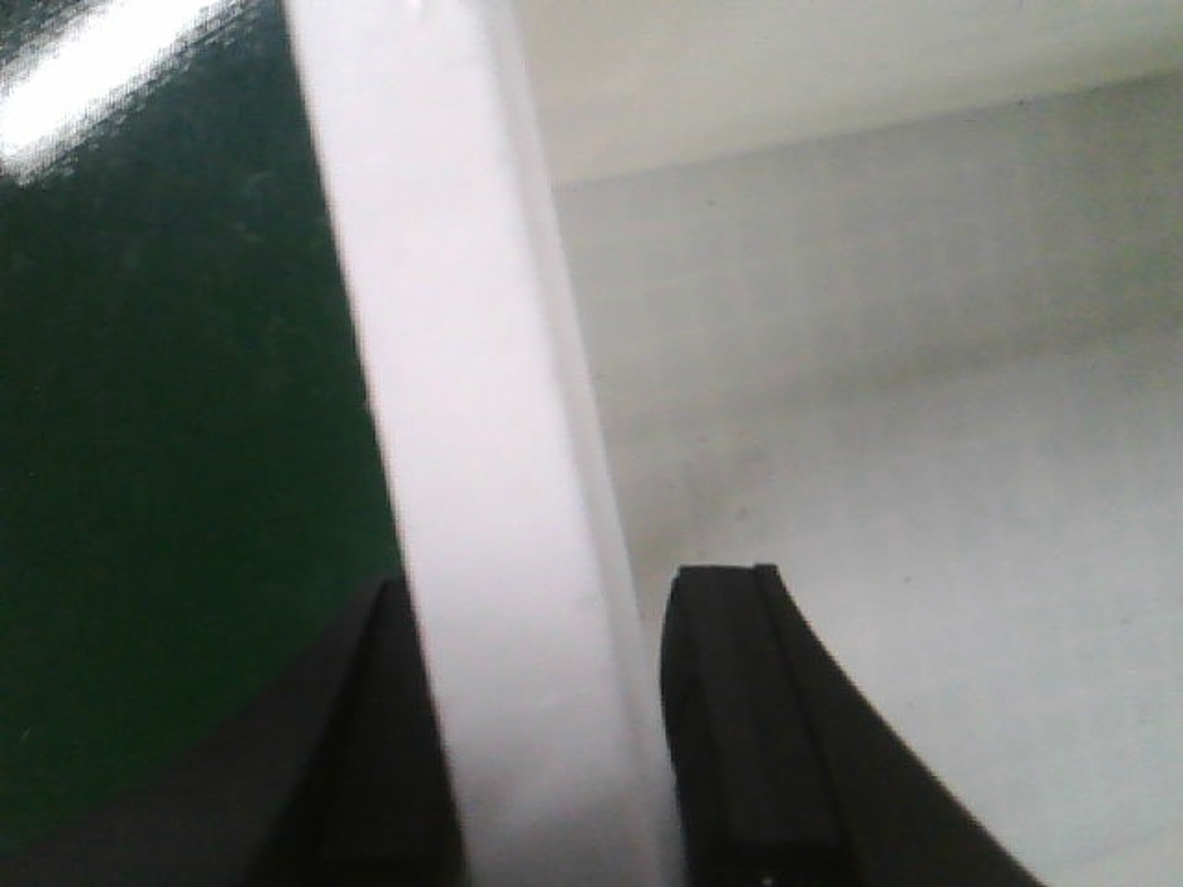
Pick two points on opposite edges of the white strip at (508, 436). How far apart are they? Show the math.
Real size: about 2.0 cm
Edge pixels: (388, 462), (594, 418)
Size in pixels = sqrt((594 - 388)^2 + (462 - 418)^2) = 211 px
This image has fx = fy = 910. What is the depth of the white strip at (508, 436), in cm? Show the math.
Depth = focal length * real size / size in pixels = 910 * 2.0 / 211 = 8.6 cm
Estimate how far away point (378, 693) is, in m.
0.09
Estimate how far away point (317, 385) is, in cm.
29.4
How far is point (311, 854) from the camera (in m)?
0.07
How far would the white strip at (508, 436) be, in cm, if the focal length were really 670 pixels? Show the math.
Depth = focal length * real size / size in pixels = 670 * 2.0 / 211 = 6.4 cm
